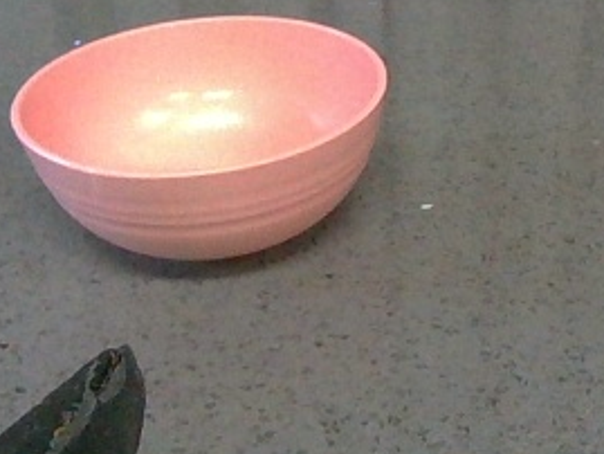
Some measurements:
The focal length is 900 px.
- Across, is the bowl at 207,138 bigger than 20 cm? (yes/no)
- no
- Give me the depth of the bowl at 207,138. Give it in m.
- 0.393 m
